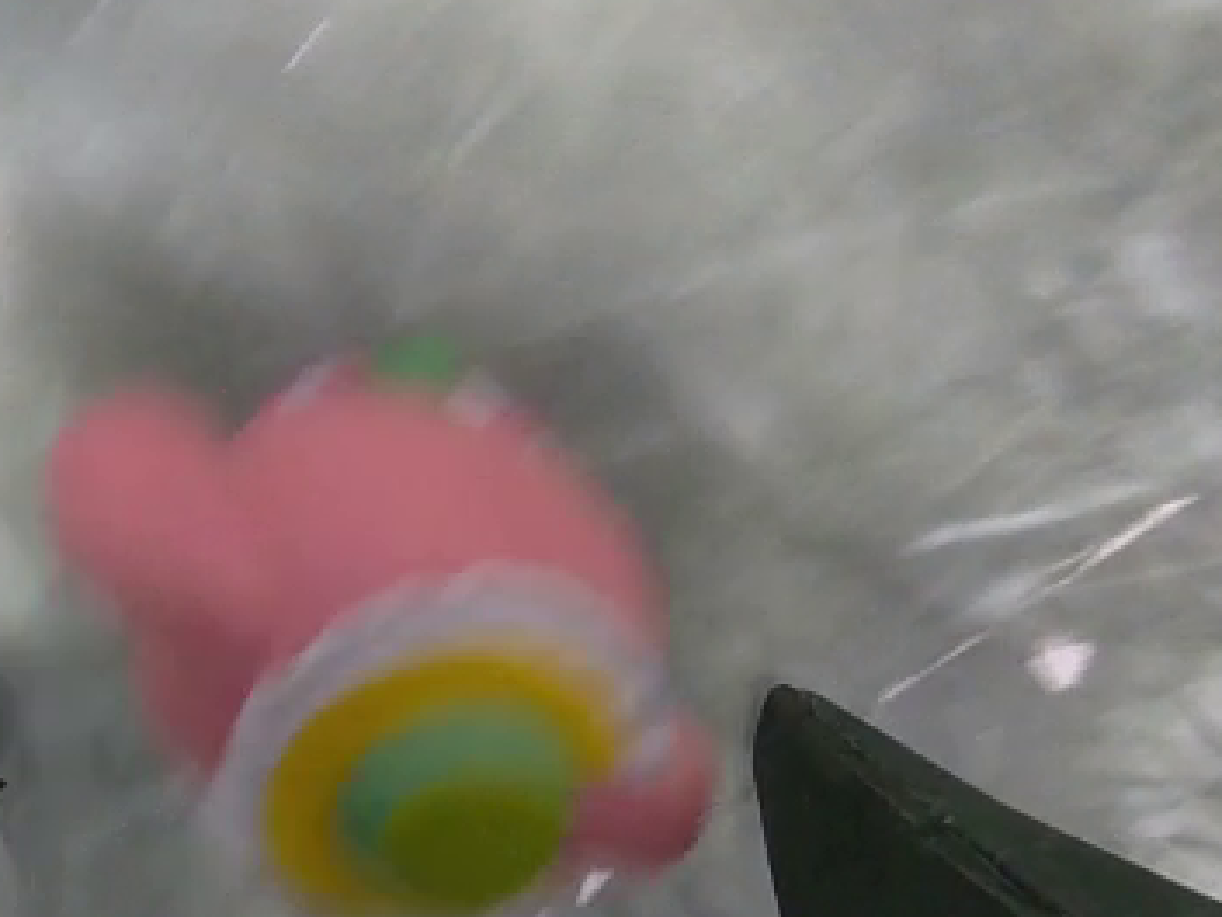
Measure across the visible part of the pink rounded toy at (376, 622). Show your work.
Physical size ≈ 4.4 cm
Edges: (295, 387), (477, 912)
Apparent size = √((477 - 295)² + (912 - 387)²) = 556 px
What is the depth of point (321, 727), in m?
0.10
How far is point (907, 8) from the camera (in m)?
0.13
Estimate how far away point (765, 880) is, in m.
0.16
